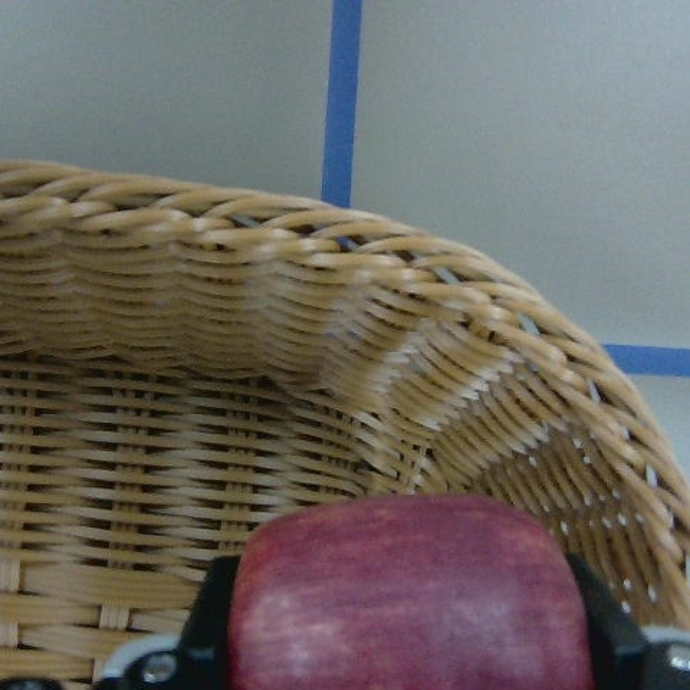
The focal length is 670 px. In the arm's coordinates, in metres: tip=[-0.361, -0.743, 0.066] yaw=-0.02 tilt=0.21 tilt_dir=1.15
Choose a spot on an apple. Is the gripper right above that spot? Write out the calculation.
Apple: at (391, 592)
Going straight down, the gripper lands at: (394, 585)
Error right in the image ≈ -0.005 m
Error up in the image ≈ 0.008 m
Image right, in the arm's axes = (cos(yaw), sin(yaw)) = (cos(-0.02), sin(-0.02)) = (1.000, -0.020)
Image up, in the arm's axes = (-sin(yaw), cos(yaw)) = (0.020, 1.000)
Move = error right × image right + error up × image up = -0.005 × (1.000, -0.020) + 0.008 × (0.020, 1.000) = (-0.005, 0.008) m
New position = tip + move = (-0.361, -0.743) + (-0.005, 0.008) = (-0.366, -0.735) m
Distance to move = √((-0.005)² + 0.008²) = 0.009 m
Lined up (within 0.02 m)? 0.009 < 0.02, so yes
